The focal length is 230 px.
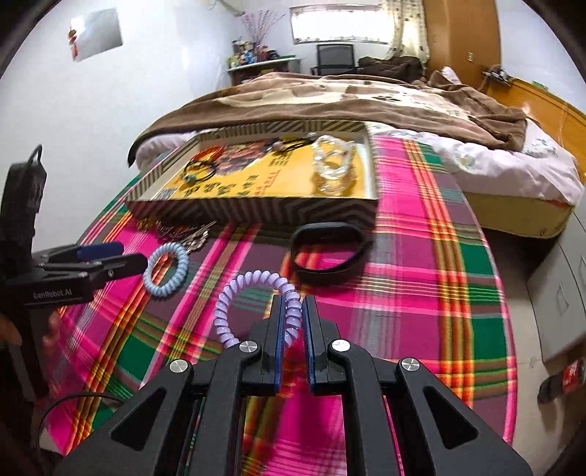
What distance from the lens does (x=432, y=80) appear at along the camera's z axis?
1.173 meters

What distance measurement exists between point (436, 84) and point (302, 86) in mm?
1249

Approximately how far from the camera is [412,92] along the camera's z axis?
3.193ft

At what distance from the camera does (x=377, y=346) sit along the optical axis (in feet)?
0.424

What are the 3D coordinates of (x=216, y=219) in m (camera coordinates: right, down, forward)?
(-0.081, -0.029, 0.233)

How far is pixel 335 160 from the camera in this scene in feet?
0.951

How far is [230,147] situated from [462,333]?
0.430 m

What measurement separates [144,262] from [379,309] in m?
0.191

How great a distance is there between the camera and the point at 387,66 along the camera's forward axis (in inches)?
60.46

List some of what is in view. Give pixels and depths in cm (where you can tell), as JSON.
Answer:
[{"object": "blue spiral hair tie", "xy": [165, 271]}, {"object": "purple spiral hair tie", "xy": [242, 293]}, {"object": "striped cardboard box", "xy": [256, 211], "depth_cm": 21.0}, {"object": "black band", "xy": [330, 253]}]

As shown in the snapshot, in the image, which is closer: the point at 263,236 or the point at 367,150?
the point at 263,236

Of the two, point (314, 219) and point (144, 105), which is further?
point (144, 105)

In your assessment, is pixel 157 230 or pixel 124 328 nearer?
pixel 124 328

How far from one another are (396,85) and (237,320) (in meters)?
1.803

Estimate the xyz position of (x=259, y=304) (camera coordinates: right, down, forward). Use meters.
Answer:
(-0.023, 0.043, 0.163)

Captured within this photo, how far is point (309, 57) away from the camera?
1912mm

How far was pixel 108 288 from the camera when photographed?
188 millimetres

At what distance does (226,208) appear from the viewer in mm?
215
